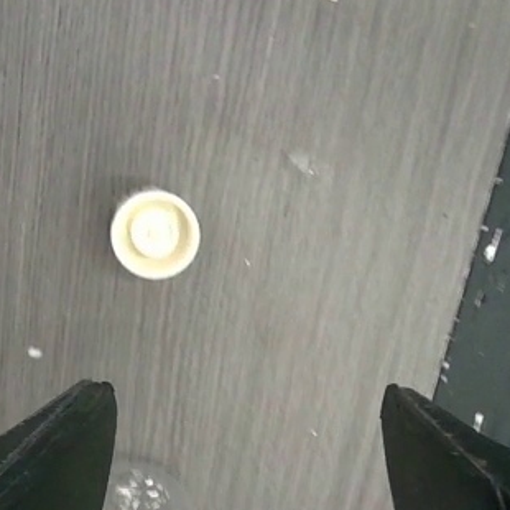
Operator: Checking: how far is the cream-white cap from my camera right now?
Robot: 23.9 centimetres
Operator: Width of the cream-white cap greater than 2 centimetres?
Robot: Yes
